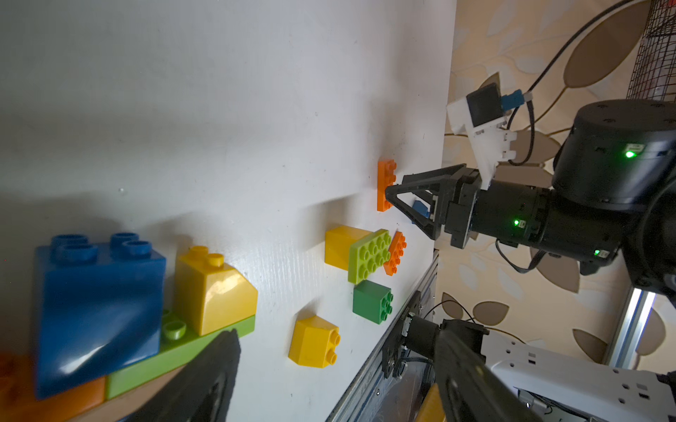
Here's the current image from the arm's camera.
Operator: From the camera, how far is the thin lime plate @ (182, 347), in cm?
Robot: Its depth is about 10.3 centimeters.
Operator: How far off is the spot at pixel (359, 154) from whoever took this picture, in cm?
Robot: Roughly 26.4 centimeters.
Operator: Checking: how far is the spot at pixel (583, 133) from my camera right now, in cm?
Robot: 19.0 centimeters, roughly.
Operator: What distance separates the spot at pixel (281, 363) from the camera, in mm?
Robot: 206 millimeters or so.
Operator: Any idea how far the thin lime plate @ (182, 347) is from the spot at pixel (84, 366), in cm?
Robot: Looks like 3.1 centimeters.
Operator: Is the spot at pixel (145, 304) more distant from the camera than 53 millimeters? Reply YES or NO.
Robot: YES
